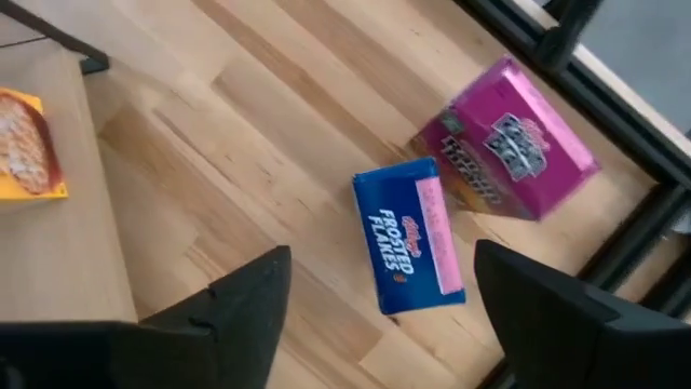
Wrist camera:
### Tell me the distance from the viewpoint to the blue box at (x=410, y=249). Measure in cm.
16cm

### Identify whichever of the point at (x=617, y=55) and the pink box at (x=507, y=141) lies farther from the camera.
The point at (x=617, y=55)

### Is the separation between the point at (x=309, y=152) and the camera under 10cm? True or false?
False

